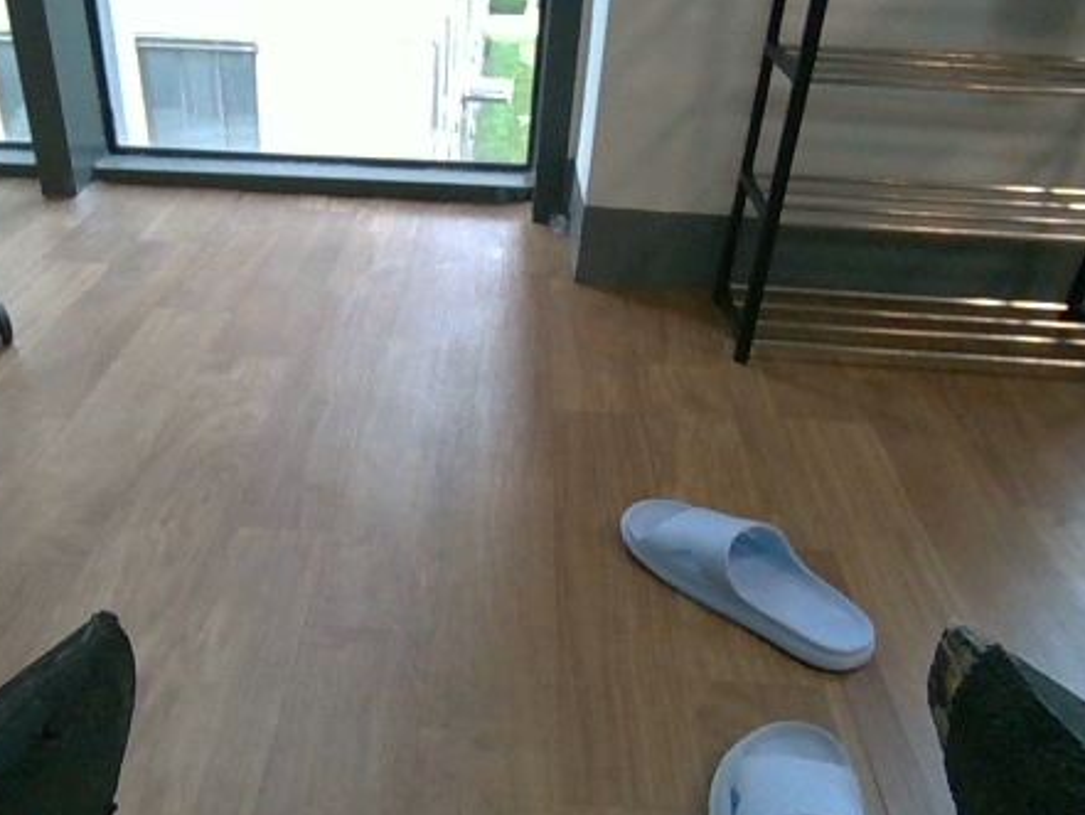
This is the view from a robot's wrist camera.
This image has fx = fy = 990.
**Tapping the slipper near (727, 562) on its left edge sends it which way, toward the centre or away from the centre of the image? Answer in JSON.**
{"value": "away from the centre"}

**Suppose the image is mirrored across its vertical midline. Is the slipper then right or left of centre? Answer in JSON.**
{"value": "left"}

